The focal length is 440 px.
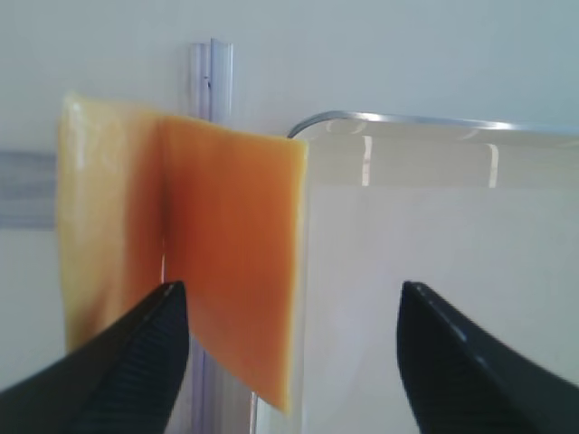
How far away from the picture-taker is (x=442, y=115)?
0.20m

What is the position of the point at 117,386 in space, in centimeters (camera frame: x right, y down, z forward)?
(-2.9, 3.2, 7.5)

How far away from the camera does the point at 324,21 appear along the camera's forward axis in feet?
0.62

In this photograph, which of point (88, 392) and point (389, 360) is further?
point (389, 360)

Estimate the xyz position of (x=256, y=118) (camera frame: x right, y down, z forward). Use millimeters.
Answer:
(-15, -35, 198)

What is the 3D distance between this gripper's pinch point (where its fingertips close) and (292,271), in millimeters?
18

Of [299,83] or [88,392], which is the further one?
[299,83]

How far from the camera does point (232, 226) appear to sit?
14.9 centimetres

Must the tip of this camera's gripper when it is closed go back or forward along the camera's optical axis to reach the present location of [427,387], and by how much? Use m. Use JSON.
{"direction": "back", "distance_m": 0.022}

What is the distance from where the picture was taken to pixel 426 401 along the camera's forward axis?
99mm

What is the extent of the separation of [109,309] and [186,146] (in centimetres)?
6.4

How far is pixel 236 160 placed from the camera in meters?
0.14

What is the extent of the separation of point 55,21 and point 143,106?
0.05 meters

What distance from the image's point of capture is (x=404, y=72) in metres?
0.20

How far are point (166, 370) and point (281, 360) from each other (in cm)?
5.2

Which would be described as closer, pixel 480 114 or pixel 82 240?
pixel 82 240

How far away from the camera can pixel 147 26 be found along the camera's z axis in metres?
0.19

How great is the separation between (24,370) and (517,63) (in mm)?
273

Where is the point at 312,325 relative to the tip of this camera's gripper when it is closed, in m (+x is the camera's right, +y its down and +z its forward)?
(0.010, 0.037, 0.102)

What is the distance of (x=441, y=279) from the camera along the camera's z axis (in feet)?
0.72

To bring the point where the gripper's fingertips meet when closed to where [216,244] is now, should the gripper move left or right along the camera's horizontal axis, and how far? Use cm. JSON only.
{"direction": "left", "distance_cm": 2.7}

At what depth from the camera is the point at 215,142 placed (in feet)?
0.49

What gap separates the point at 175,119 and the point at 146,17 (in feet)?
0.16

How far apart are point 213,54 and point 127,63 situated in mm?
36

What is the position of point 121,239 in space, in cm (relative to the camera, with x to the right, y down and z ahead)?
(-5.0, 1.2, 13.1)

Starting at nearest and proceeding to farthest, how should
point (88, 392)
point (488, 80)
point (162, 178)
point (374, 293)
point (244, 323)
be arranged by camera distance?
point (88, 392)
point (244, 323)
point (162, 178)
point (488, 80)
point (374, 293)

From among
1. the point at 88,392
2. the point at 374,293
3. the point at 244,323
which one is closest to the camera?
the point at 88,392
